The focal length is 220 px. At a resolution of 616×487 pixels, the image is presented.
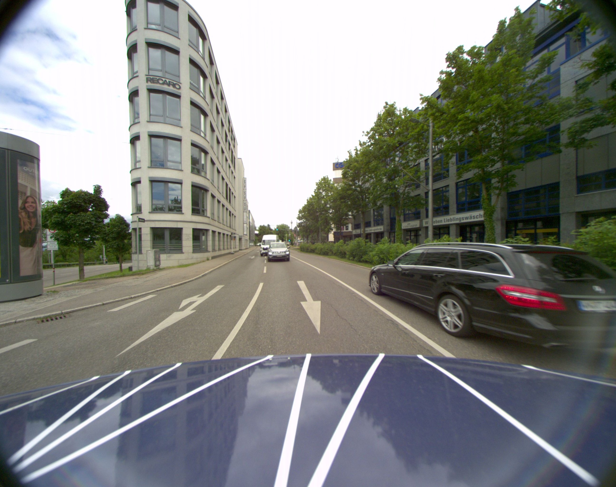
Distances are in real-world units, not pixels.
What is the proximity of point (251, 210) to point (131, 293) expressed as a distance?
71131 millimetres

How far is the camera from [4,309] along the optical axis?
6.08 metres

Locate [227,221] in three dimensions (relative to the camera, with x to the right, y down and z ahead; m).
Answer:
(-11.39, -3.32, 30.16)

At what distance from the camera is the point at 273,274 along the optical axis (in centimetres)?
1125

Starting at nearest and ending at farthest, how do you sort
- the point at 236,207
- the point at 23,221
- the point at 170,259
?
the point at 23,221, the point at 170,259, the point at 236,207

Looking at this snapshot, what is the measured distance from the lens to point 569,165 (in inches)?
472

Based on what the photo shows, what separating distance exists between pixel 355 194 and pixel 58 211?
24.8 metres

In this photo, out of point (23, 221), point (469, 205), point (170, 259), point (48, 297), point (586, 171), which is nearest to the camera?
point (23, 221)

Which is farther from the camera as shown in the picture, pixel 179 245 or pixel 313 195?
pixel 313 195

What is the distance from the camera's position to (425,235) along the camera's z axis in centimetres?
2287

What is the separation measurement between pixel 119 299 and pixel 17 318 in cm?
197

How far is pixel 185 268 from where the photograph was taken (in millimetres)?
14043

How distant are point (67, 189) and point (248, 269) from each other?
506 inches

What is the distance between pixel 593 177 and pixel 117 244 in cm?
3694

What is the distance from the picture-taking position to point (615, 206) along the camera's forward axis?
10414 millimetres

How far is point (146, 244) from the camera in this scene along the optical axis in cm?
1624

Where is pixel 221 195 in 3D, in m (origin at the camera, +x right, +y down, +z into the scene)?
(-10.13, -5.83, 24.99)

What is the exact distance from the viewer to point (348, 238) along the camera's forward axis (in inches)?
2088

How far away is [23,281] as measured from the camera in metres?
6.37

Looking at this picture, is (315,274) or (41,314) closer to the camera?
(41,314)

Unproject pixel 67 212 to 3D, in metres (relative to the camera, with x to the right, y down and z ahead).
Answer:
(-15.07, -2.09, 13.50)

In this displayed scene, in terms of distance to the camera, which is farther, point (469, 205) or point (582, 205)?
point (469, 205)

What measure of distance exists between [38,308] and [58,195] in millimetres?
11883
